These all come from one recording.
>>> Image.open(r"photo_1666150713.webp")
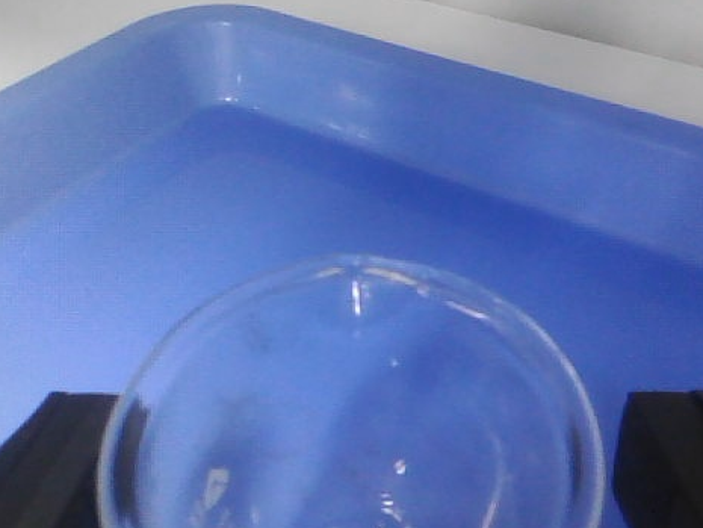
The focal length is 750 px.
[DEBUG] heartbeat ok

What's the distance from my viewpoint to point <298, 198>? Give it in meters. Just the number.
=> 0.254
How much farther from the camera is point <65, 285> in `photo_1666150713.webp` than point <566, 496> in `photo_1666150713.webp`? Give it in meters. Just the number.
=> 0.116
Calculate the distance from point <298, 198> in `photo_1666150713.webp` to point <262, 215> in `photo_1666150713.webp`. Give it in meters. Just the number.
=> 0.014
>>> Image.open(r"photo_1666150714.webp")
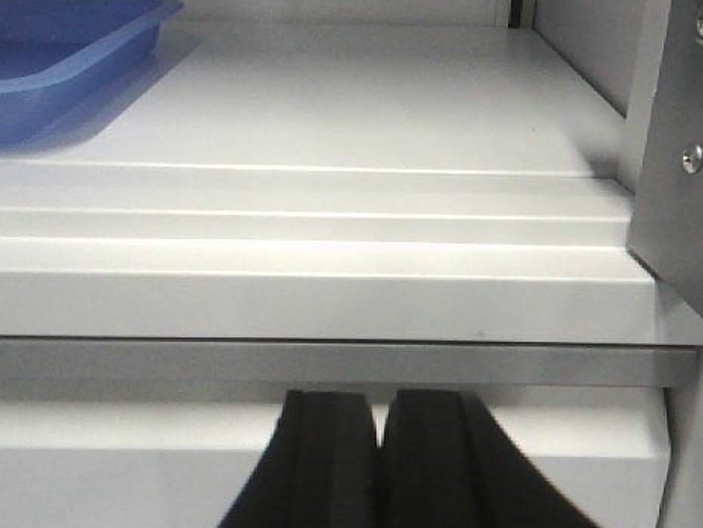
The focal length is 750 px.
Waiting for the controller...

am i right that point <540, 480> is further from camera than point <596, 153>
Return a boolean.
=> False
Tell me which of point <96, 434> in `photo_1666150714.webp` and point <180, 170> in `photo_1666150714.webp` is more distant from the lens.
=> point <180, 170> in `photo_1666150714.webp`
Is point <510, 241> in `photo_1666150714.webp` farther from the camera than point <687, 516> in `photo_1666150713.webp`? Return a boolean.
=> True
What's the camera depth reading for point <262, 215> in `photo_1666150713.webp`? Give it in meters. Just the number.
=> 0.249
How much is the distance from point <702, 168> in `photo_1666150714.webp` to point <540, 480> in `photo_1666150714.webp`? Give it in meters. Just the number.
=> 0.148
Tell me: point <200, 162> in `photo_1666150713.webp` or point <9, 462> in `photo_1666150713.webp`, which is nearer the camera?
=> point <9, 462> in `photo_1666150713.webp`
